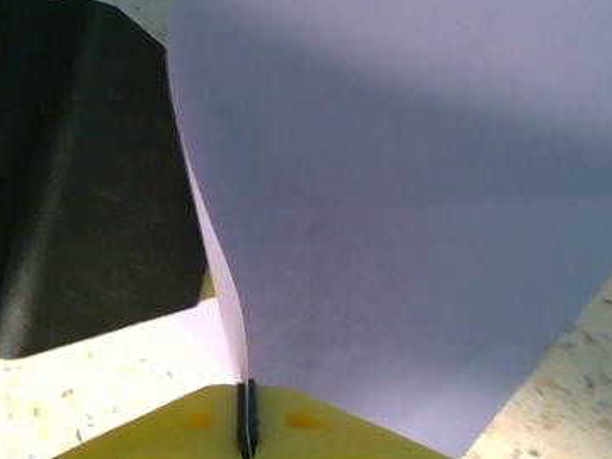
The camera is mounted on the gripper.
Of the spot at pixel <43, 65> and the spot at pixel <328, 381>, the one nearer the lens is the spot at pixel <43, 65>.
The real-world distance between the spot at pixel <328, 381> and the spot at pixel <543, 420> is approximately 4.3 centimeters.
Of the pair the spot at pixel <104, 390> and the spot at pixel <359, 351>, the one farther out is the spot at pixel <104, 390>.
